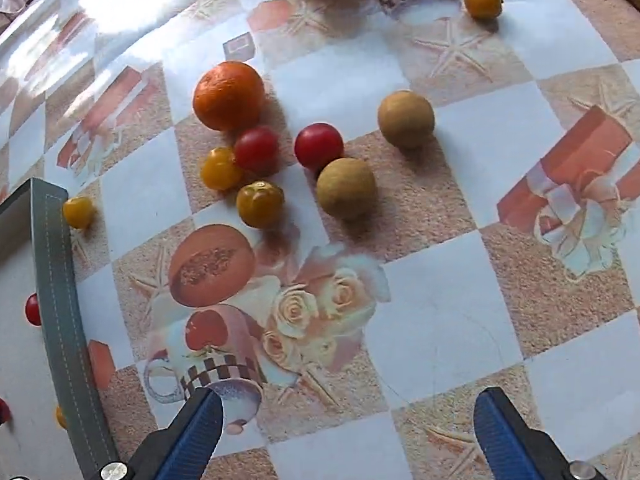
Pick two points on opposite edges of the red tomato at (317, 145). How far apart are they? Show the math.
Physical span ≈ 2.2 cm
Edges: (297, 158), (339, 132)
Span in the image = √((339 − 297)² + (158 − 132)²) = 49 px
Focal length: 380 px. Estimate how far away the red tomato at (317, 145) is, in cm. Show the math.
Depth = focal length × physical span / span in the image = 380 × 2.2 / 49 = 17.1 cm
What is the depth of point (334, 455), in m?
0.172
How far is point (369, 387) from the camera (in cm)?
17.0
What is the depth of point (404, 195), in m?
0.171
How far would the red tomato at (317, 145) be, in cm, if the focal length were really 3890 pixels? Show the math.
Depth = focal length × physical span / span in the image = 3890 × 2.2 / 49 = 174.7 cm
